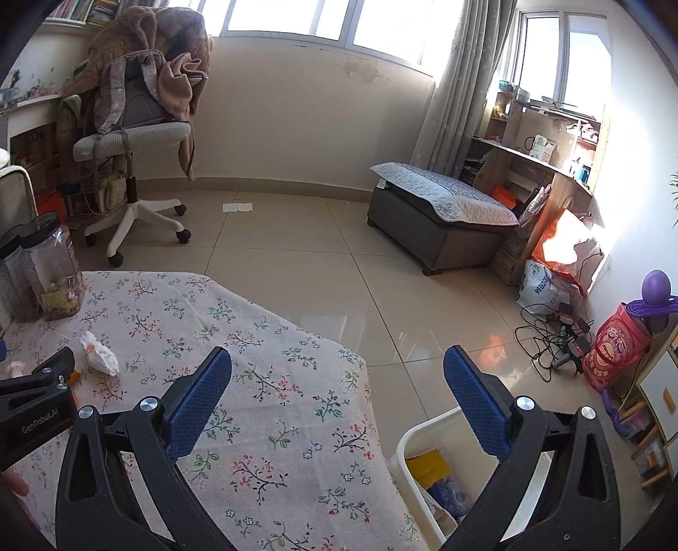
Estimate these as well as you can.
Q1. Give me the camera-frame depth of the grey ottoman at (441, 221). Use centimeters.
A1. 97.8cm from the camera.

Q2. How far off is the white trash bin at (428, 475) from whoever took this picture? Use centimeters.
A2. About 33.5cm from the camera.

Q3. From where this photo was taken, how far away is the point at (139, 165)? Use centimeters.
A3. The point at (139, 165) sits about 126.7cm away.

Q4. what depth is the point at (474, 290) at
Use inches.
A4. The depth is 43.2in.

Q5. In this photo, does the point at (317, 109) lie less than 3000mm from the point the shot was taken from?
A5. yes

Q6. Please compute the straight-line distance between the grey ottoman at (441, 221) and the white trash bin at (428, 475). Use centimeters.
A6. 89.4cm

